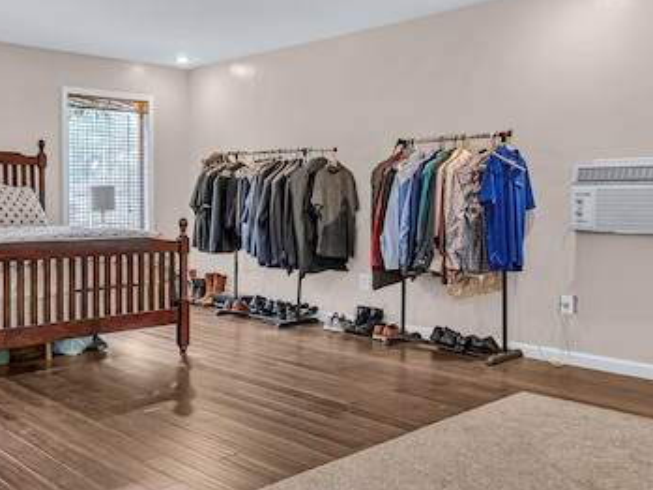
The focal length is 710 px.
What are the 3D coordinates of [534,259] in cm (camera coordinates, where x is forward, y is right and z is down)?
(503, 140, 9)

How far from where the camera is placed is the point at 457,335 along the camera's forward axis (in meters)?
5.19

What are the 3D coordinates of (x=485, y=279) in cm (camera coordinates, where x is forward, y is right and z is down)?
(512, 110, 24)

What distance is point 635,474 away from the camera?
300 centimetres

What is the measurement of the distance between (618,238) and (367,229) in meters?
1.99

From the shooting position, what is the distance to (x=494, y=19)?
16.8 ft

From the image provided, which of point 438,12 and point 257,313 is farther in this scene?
point 257,313

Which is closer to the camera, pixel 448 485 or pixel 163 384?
pixel 448 485

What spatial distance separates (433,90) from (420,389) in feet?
7.96

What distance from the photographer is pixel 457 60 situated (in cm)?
535

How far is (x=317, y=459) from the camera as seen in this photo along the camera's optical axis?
119 inches

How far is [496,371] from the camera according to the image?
4663 millimetres

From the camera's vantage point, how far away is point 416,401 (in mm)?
3936

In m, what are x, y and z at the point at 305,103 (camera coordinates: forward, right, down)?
(6.38, -0.19, -1.28)

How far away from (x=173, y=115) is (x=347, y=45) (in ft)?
7.62

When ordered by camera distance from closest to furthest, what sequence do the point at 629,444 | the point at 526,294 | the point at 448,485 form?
1. the point at 448,485
2. the point at 629,444
3. the point at 526,294

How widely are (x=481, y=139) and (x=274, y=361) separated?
2193 mm

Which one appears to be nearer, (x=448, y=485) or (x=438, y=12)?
(x=448, y=485)

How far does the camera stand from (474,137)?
17.3 feet

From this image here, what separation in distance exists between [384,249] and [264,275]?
1.88 metres

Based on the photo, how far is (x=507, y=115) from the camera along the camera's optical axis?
5.12 m

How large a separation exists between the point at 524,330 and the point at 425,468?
238 centimetres

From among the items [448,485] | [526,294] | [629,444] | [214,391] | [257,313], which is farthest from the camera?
[257,313]
